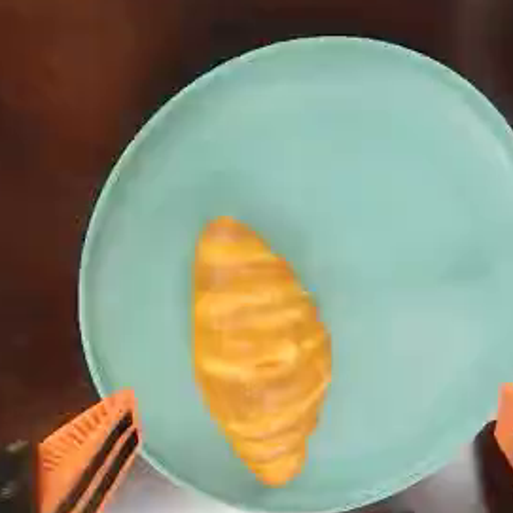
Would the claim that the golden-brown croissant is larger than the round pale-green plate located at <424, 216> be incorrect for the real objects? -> yes
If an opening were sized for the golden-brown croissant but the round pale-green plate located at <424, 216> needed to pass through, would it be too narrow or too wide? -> too narrow
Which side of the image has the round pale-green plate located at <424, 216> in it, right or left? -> right
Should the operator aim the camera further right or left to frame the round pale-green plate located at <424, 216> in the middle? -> right
